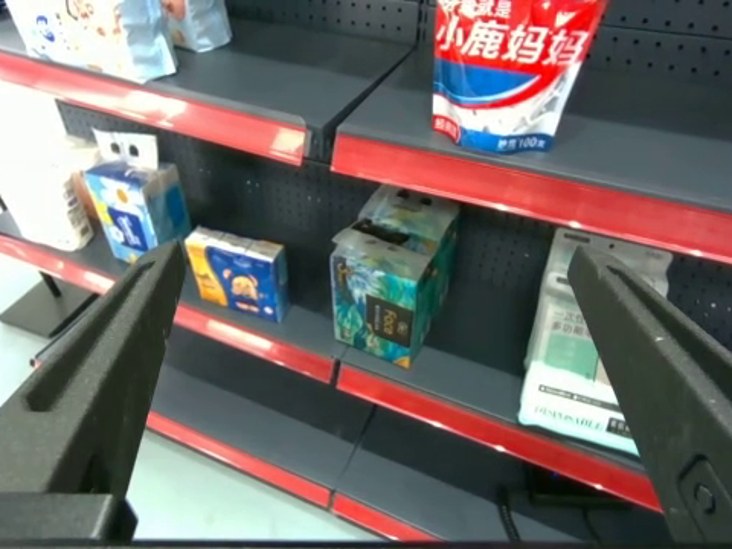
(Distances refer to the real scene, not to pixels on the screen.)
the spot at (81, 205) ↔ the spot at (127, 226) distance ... 15 centimeters
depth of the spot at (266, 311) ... 82 centimeters
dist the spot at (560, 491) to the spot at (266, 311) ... 68 centimeters
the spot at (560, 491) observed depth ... 100 centimeters
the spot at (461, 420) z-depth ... 72 centimeters
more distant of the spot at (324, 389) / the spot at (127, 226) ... The spot at (324, 389)
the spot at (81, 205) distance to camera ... 92 centimeters
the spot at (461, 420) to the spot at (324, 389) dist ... 48 centimeters
